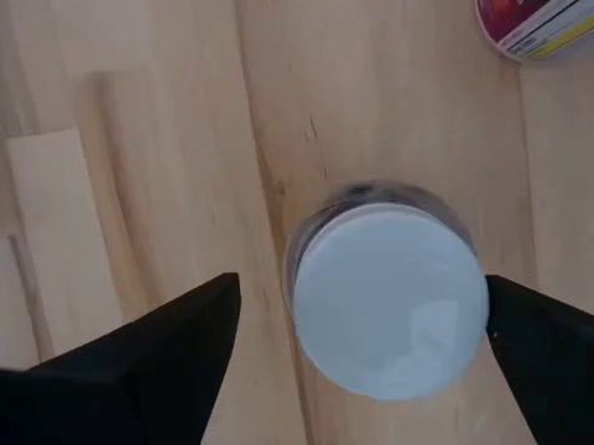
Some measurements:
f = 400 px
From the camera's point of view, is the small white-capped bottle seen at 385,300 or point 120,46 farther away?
point 120,46
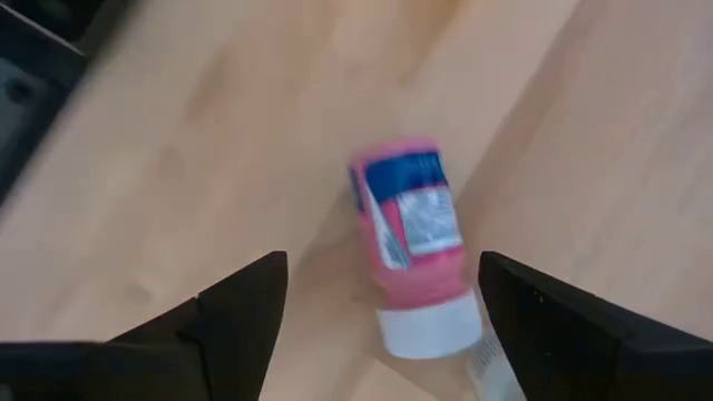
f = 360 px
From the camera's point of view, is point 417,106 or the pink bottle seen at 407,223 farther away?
point 417,106
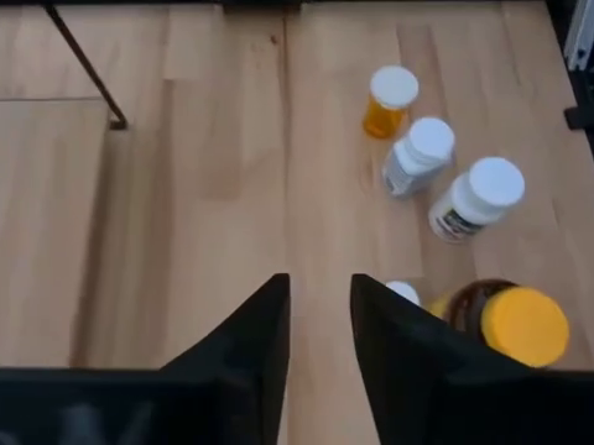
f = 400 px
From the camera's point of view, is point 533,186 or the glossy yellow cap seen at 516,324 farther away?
point 533,186
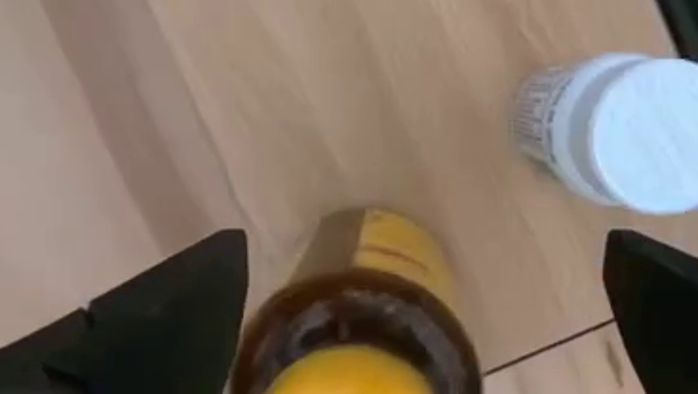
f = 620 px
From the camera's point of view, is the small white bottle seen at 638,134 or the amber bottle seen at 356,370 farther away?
small white bottle
